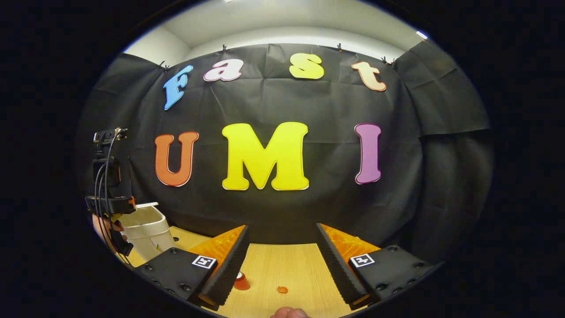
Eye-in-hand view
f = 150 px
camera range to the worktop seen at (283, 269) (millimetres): 416
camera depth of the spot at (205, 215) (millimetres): 548
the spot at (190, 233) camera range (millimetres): 575
